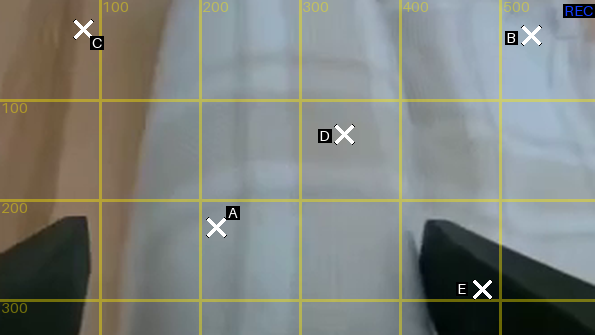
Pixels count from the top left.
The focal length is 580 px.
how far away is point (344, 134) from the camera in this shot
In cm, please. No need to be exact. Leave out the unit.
12
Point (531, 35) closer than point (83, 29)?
no
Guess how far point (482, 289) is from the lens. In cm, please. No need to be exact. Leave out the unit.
9
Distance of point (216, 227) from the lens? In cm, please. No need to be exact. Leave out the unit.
11
